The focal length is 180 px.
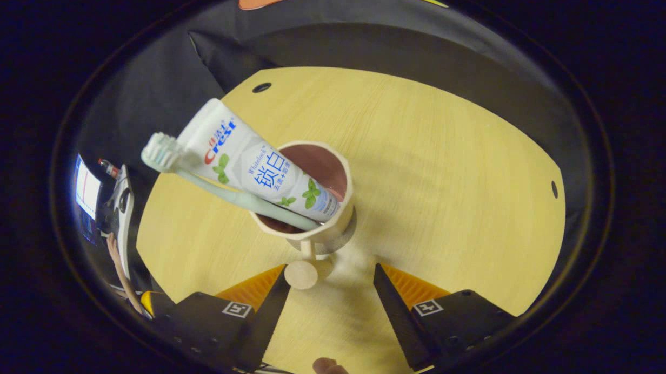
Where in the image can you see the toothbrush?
(220, 191)

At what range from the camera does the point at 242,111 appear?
0.318m

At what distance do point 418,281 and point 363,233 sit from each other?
0.355ft

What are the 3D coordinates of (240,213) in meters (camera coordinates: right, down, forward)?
(-0.142, 0.045, 0.235)

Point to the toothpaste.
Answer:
[253, 162]

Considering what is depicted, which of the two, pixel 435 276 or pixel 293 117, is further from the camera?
pixel 293 117

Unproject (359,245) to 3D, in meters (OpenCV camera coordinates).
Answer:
(0.032, 0.078, 0.193)

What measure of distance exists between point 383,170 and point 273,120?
0.733 ft

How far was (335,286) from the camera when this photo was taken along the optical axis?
176 millimetres

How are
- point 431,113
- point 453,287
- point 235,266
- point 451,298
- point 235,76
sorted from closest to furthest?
point 451,298, point 453,287, point 235,266, point 431,113, point 235,76

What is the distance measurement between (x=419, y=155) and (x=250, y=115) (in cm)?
33.3

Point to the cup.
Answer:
(307, 235)

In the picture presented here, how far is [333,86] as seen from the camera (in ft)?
1.041

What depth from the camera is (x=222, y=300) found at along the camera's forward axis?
0.058 meters

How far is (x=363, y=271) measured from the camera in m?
0.180

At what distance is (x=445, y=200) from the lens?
0.660 feet

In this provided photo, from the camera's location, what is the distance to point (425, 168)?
0.222 m

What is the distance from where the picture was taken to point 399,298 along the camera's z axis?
7.6 cm

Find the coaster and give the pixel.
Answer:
[347, 232]

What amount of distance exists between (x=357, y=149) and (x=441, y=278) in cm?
23.6

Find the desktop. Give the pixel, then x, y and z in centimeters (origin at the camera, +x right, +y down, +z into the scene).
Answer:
[442,172], at (16.1, -2.5, 21.8)
